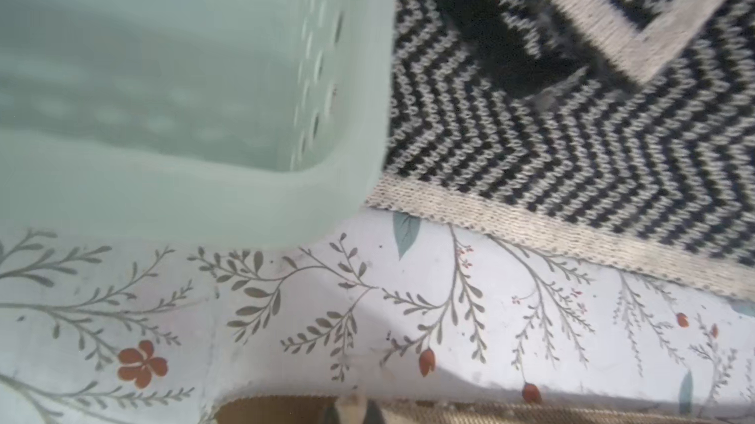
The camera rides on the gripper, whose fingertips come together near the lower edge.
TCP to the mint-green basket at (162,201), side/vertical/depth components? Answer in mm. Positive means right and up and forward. (-27, 70, -20)
